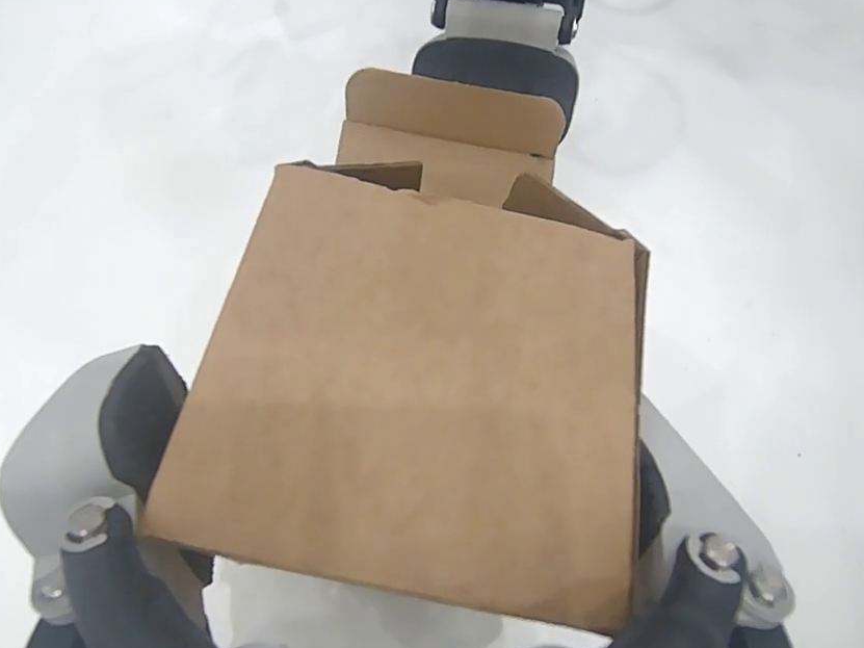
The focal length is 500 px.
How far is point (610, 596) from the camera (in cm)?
8.2
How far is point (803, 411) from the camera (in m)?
0.182
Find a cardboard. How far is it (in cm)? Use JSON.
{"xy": [414, 398], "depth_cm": 9.2}
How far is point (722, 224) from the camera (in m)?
0.210
